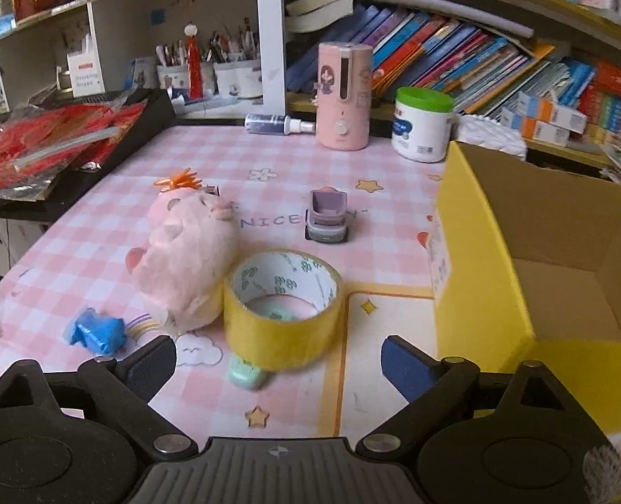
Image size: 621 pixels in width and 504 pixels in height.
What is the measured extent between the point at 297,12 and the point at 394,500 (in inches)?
26.21

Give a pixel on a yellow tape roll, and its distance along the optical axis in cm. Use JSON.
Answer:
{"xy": [284, 306], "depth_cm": 29.5}

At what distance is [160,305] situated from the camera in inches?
8.73

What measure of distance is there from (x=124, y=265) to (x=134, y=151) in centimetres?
30.4

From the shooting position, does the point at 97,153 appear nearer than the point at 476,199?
No

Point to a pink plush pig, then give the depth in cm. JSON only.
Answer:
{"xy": [184, 253], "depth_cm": 23.0}

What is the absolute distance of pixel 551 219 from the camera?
0.312m

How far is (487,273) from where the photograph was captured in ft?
0.618

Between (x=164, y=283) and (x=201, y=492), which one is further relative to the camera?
(x=164, y=283)

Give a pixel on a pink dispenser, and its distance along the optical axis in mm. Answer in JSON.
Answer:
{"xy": [344, 96], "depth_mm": 485}

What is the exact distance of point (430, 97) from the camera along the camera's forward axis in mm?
499

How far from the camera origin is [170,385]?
230 millimetres

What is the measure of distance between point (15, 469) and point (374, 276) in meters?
0.311

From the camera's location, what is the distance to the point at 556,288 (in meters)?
0.316

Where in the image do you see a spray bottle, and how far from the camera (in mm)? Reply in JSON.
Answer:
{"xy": [277, 123], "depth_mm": 572}

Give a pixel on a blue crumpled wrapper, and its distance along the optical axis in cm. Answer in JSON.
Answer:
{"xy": [98, 332], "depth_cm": 23.3}

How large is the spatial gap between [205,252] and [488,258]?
0.597 ft

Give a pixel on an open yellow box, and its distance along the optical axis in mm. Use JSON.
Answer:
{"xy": [552, 282], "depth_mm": 324}

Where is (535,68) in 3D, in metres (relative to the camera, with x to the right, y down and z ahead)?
(0.456, -0.359, 0.535)

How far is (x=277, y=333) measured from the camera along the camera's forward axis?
8.55 inches

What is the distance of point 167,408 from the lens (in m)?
0.216

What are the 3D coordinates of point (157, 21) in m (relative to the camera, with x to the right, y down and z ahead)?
(-0.394, -0.627, 0.751)

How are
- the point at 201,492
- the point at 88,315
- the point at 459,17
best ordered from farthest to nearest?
the point at 459,17 → the point at 88,315 → the point at 201,492
